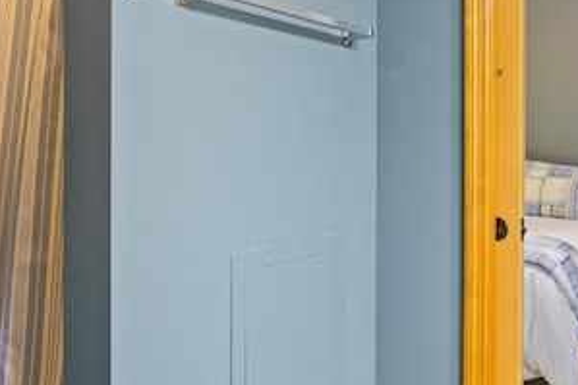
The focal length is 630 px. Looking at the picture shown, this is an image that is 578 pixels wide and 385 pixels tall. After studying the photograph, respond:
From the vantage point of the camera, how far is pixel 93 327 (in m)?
1.08

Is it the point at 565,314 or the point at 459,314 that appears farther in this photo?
the point at 565,314

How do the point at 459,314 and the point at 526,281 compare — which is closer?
the point at 459,314

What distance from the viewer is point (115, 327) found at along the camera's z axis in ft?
3.51

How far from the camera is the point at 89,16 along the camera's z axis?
106 cm

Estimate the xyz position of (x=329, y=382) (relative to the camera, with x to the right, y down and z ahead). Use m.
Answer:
(0.10, 0.47, 1.61)

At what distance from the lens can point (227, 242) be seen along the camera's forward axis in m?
1.30

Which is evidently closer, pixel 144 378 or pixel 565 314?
pixel 144 378

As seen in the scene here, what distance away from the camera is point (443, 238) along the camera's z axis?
168 centimetres

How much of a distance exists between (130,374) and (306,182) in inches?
24.4

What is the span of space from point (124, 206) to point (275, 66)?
519mm

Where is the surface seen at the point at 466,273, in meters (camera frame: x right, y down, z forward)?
(0.46, 0.20, 1.63)

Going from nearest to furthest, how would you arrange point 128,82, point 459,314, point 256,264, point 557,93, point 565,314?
1. point 128,82
2. point 256,264
3. point 459,314
4. point 565,314
5. point 557,93

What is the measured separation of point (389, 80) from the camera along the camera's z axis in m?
1.75

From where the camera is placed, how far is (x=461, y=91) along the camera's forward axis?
5.31 ft

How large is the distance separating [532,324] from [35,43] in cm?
227

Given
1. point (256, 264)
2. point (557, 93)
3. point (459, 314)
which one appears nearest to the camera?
point (256, 264)

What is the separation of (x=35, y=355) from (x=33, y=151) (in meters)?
0.41

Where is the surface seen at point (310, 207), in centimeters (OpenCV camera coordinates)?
(5, 3, 153)

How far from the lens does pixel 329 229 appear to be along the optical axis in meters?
1.60

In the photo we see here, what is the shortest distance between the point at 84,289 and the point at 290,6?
0.70 m

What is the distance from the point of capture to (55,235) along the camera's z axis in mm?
1260

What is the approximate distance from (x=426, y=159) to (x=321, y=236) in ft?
1.24
